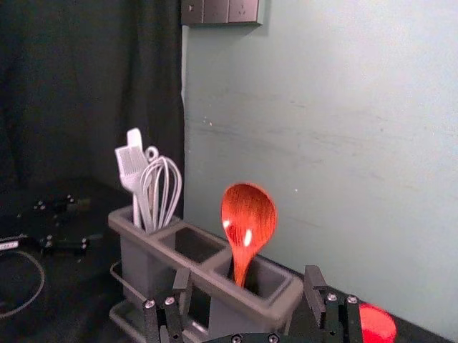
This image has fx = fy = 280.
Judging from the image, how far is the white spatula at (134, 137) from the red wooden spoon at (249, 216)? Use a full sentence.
The real-world distance between the white spatula at (134, 137) and the red wooden spoon at (249, 216) is approximately 7.0 inches.
